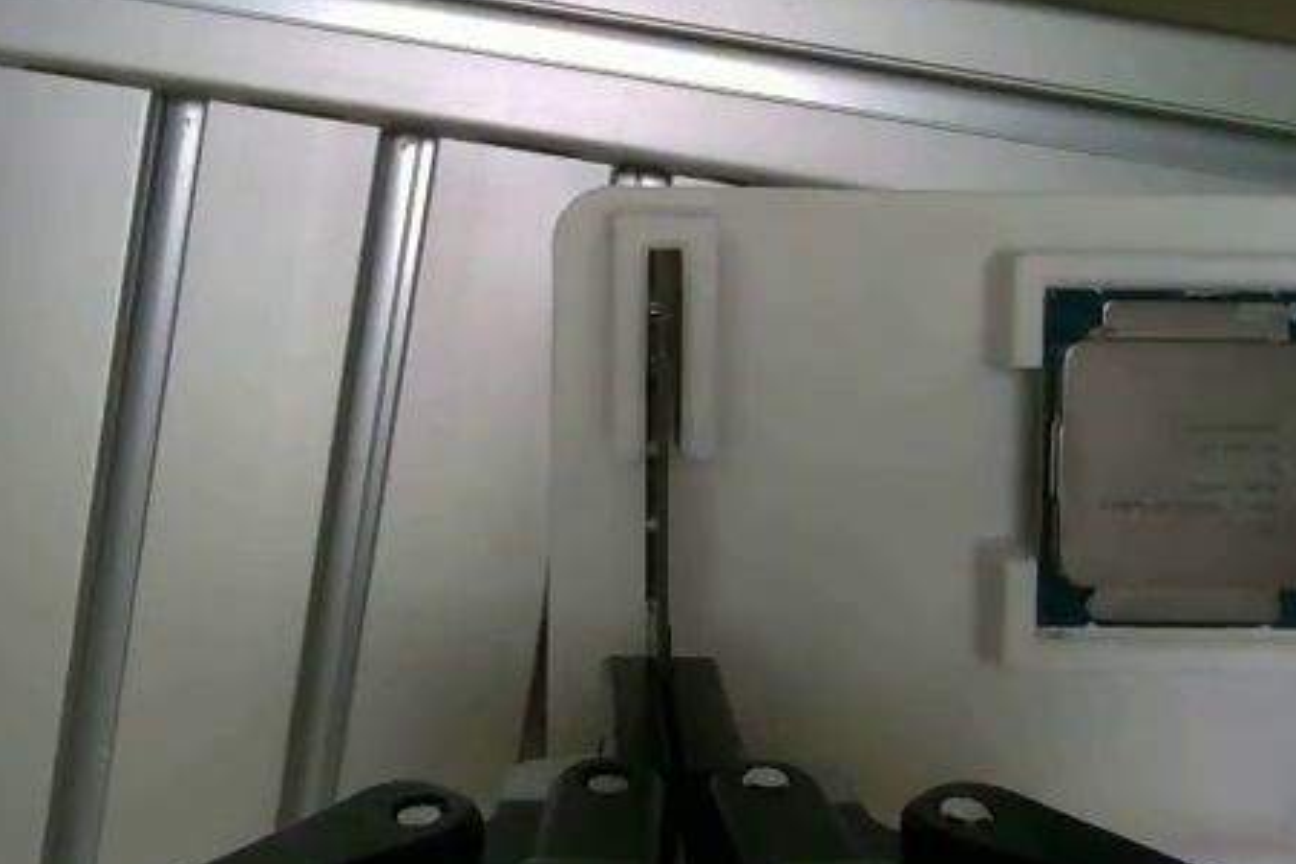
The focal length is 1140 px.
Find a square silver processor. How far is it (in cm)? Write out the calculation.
Location: (1193, 465)
Edge pixels: (1195, 303), (1195, 623)
Span in the image = 623 - 303 = 320 px
Actual span ≈ 4.9 cm
Distance from the camera = focal length * actual span / span in the image = 1140 * 4.9 / 320 = 17.5 cm
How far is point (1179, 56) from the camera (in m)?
0.191
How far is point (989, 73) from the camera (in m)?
0.191
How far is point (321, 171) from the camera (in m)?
0.193
